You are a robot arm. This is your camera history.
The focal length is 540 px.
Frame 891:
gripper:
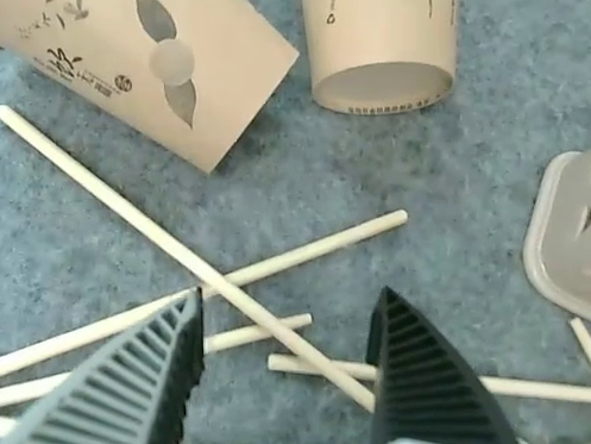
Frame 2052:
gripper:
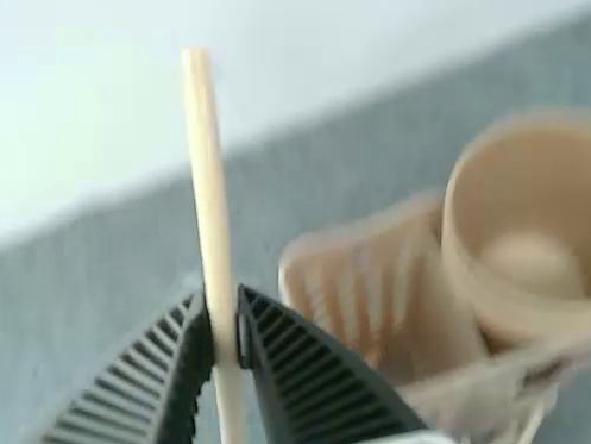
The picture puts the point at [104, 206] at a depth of 48.6 centimeters.
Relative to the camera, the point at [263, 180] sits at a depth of 46.5 centimeters.
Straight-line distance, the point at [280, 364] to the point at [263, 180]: 37.1 centimeters.
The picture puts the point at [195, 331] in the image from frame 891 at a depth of 11.8 centimeters.
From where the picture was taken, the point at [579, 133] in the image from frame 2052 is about 22.2 centimeters away.
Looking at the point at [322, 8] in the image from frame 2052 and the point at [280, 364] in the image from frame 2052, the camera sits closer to the point at [280, 364] in the image from frame 2052.
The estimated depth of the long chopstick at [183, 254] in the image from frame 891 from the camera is 17.9 centimeters.
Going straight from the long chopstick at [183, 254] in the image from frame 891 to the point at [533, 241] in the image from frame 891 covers 13.2 centimeters.
